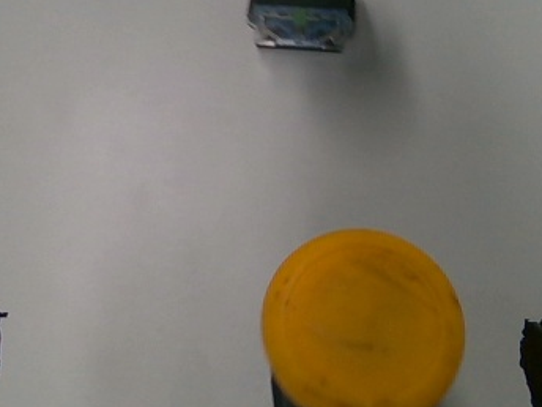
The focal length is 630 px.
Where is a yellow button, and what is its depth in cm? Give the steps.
Position in the image: (363, 313)
Endpoints: (263, 330), (464, 330)
Size in pixels = 464 - 263 = 201 px
True size ~ 3.8 cm
Depth = focal length * true size / size in pixels = 630 * 3.8 / 201 = 11.9 cm
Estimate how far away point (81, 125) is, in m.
0.232
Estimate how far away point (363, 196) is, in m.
0.209
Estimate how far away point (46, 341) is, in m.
0.202
